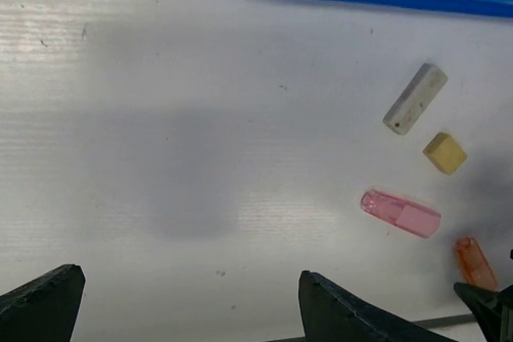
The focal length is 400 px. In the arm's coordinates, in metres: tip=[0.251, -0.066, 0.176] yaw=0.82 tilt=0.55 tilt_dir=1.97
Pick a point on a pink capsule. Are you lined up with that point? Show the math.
Pink capsule: pixel (416, 218)
Going straight down, the gripper lands at: (143, 172)
Gap right in the picture ≈ 0.243 m
Gap up in the picture ≈ -0.052 m
Picture right, in the arm's axes = (cos(yaw), sin(yaw)) = (cos(0.82), sin(0.82)) = (0.682, 0.731)
Picture up, in the arm's axes = (-sin(yaw), cos(yaw)) = (-0.731, 0.682)
Move = gap right × picture right + gap up × picture up = 0.243 × (0.682, 0.731) + (-0.052) × (-0.731, 0.682) = (0.204, 0.142) m
Goal = tip + move = (0.251, -0.066) + (0.204, 0.142) = (0.455, 0.076) m
Distance to move = √(0.204² + 0.142²) = 0.249 m
Lined up (within 0.02 m)? 0.249 ≥ 0.02, so no
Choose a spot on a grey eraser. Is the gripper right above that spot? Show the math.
Grey eraser: pixel (430, 80)
Going straight down, the gripper lands at: (143, 172)
Gap right in the picture ≈ 0.225 m
Gap up in the picture ≈ 0.066 m
Picture right, in the arm's axes = (cos(yaw), sin(yaw)) = (cos(0.82), sin(0.82)) = (0.682, 0.731)
Picture up, in the arm's axes = (-sin(yaw), cos(yaw)) = (-0.731, 0.682)
Move = gap right × picture right + gap up × picture up = 0.225 × (0.682, 0.731) + 0.066 × (-0.731, 0.682) = (0.105, 0.209) m
Goal = tip + move = (0.251, -0.066) + (0.105, 0.209) = (0.356, 0.143) m
Distance to move = √(0.105² + 0.209²) = 0.234 m
Lined up (within 0.02 m)? 0.234 ≥ 0.02, so no
